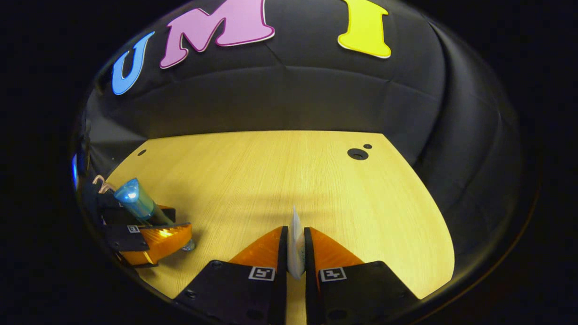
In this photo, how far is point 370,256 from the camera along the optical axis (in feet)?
0.504

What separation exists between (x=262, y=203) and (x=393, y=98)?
0.487 m

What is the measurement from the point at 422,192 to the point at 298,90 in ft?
1.379

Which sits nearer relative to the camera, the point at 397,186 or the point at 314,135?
the point at 397,186

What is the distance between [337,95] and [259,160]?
287 millimetres

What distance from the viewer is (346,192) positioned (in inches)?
10.33

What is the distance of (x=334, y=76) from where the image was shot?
0.321 metres

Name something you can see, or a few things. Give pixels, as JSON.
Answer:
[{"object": "pale tube", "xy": [297, 246]}]

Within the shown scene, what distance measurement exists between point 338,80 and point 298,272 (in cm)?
43.3

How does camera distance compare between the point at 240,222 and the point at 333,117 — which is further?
the point at 333,117

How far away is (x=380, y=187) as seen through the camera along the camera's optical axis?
265mm

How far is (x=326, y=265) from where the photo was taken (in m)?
0.072

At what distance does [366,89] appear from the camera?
340 millimetres

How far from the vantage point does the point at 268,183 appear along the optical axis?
29.2 cm

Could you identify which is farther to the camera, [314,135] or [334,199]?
[314,135]

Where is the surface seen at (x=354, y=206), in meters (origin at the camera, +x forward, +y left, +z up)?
(0.234, -0.112, -0.087)

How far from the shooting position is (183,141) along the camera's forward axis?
0.463 m

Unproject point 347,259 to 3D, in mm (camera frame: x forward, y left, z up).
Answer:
(76, -39, -74)
